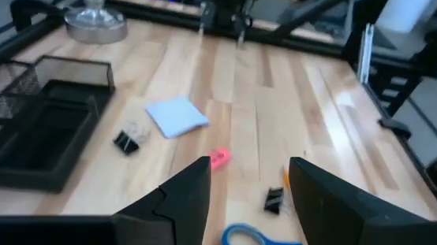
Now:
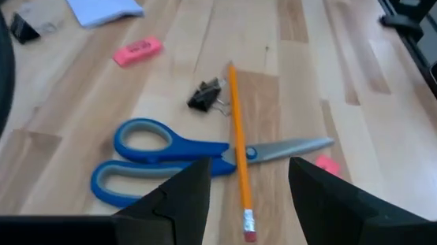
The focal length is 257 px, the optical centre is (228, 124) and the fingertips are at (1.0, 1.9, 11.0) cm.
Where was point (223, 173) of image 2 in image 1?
out of view
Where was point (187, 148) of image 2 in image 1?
out of view
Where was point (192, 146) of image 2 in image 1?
out of view
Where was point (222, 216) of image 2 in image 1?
out of view
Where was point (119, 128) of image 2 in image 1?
[224, 234]
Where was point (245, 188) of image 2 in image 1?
out of view
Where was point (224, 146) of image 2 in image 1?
out of view
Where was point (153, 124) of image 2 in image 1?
[247, 229]
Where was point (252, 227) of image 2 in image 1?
out of view
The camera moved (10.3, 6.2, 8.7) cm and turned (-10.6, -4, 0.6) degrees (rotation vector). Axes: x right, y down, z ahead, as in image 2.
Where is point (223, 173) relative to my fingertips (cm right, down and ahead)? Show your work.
In image 1: out of view, so can't triangulate
Estimated depth ≈ 19.5 cm
Right of the camera = (x - centre x) * depth / focal length = (223 - 228) * 19.5 / 257 = -0.4 cm
Down from the camera = (y - centre y) * depth / focal length = (173 - 124) * 19.5 / 257 = 3.7 cm
Offset = (right, down, depth) - fingertips = (-0.4, 3.7, 19.5) - (1.0, 1.9, 11.0) = (-1.4, 1.8, 8.5) cm
Is that point where the fingertips would close? no
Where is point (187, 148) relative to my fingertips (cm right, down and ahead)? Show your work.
In image 1: out of view, so can't triangulate
Estimated depth ≈ 19.8 cm
Right of the camera = (x - centre x) * depth / focal length = (187 - 228) * 19.8 / 257 = -3.2 cm
Down from the camera = (y - centre y) * depth / focal length = (148 - 124) * 19.8 / 257 = 1.8 cm
Offset = (right, down, depth) - fingertips = (-3.2, 1.8, 19.8) - (1.0, 1.9, 11.0) = (-4.2, -0.1, 8.8) cm
Is that point where the fingertips would close? no
